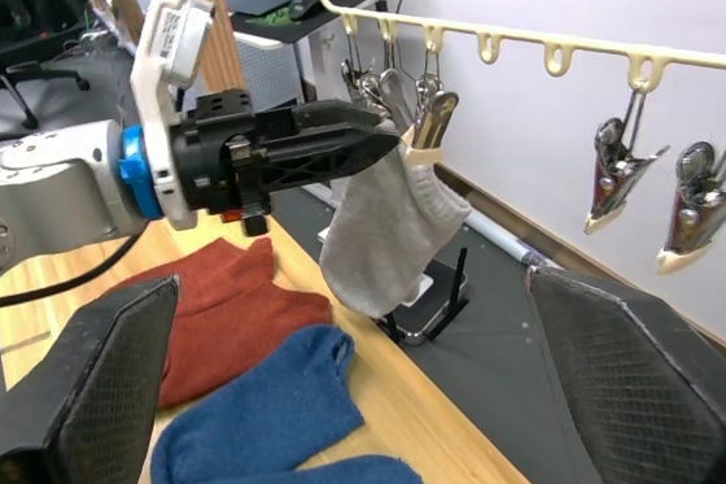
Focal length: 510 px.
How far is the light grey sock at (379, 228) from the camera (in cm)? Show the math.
Physical span ≈ 7.4 cm
Opposite edges: (343, 201), (427, 264)
Span in the image = √((427 − 343)² + (264 − 201)²) = 105 px
Distance from the camera = focal length × physical span / span in the image = 510 × 7.4 / 105 = 35.9 cm
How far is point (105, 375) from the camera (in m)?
0.070
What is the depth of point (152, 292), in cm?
9.0
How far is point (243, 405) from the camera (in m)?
0.378
